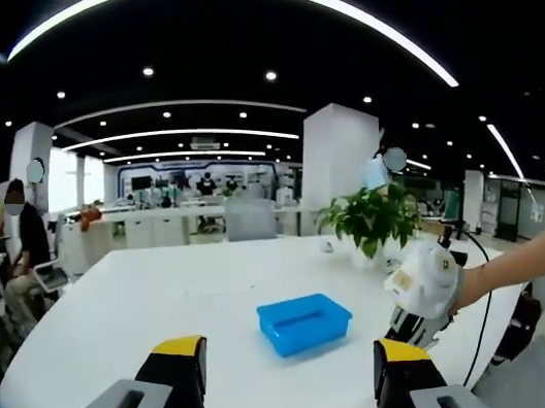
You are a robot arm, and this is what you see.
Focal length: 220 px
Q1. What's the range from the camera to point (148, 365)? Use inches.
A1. 2.4 in

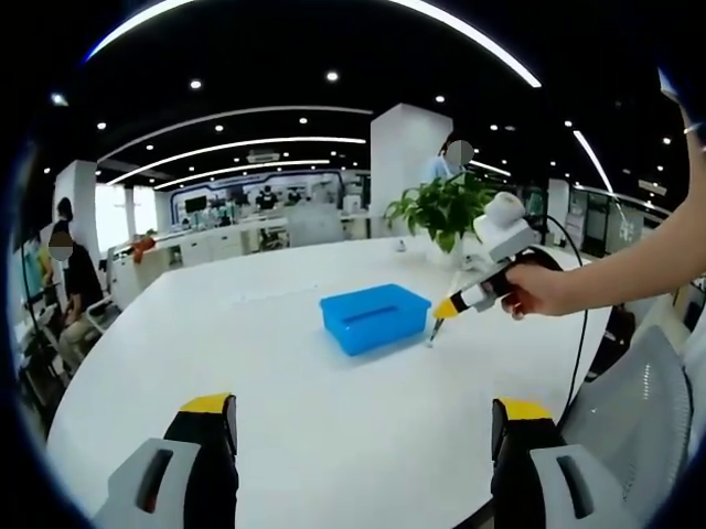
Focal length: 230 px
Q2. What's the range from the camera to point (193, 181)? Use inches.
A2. 164.0 in

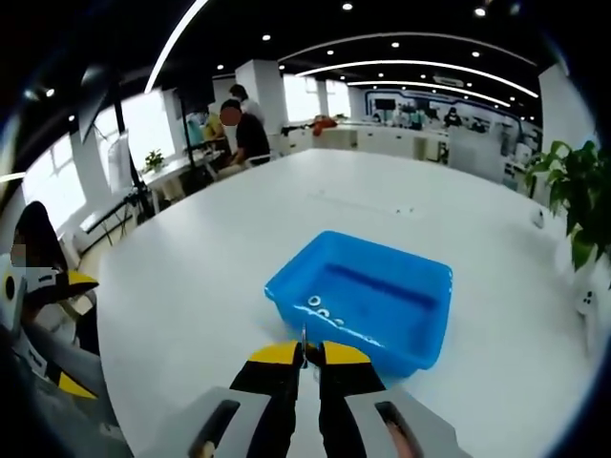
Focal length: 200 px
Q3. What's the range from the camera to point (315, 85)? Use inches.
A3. 180.5 in

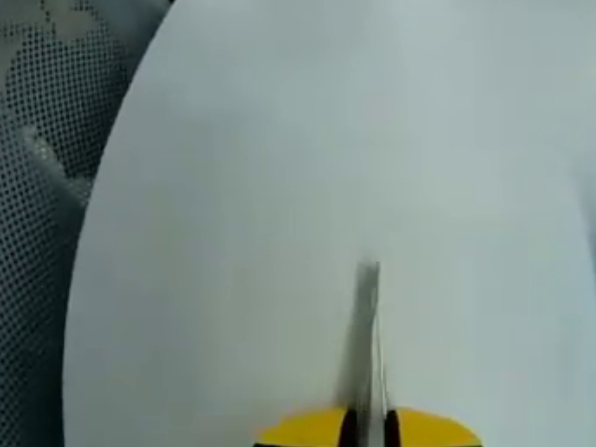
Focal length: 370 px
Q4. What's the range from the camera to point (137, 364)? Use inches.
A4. 4.9 in

